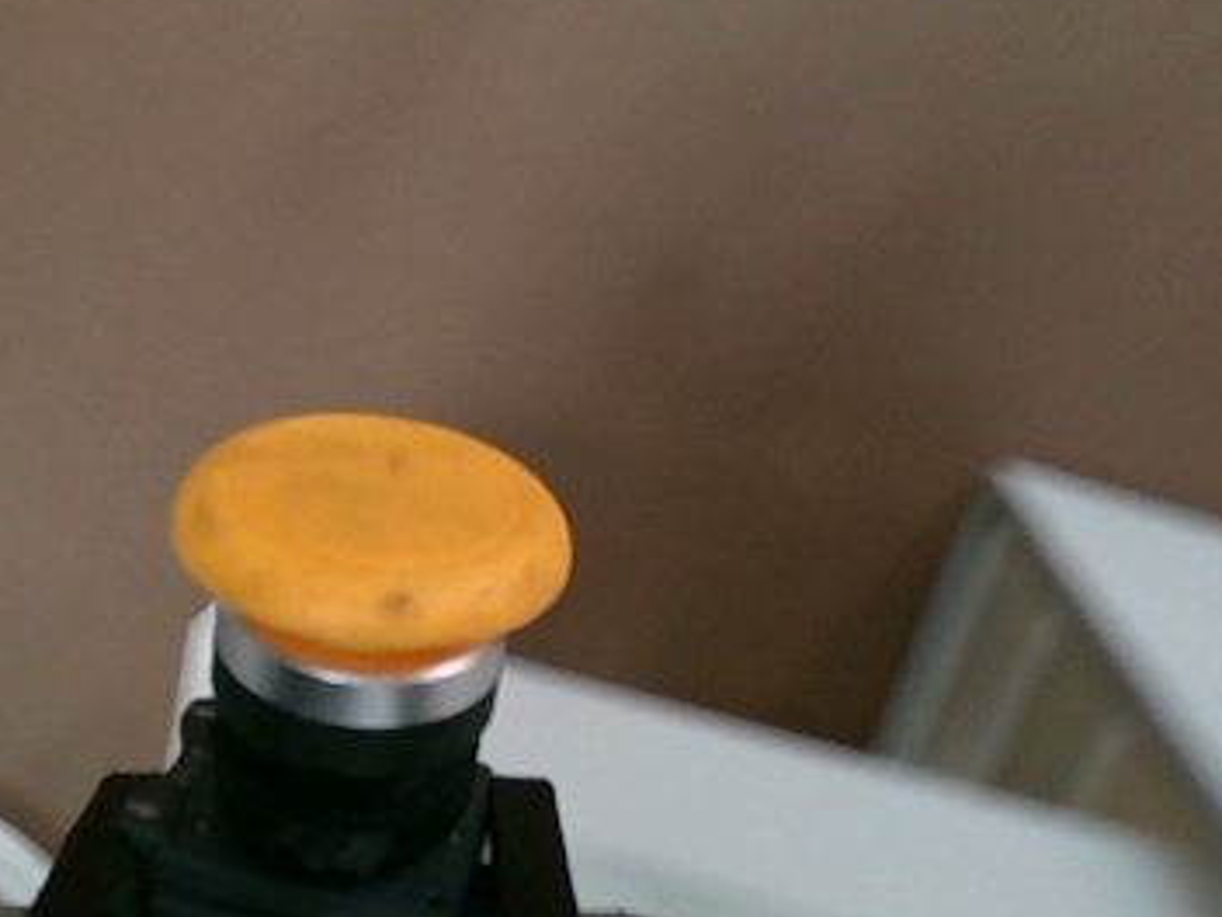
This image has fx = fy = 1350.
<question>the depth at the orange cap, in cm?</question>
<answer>12.5 centimetres</answer>
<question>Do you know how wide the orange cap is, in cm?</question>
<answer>3.7 centimetres</answer>
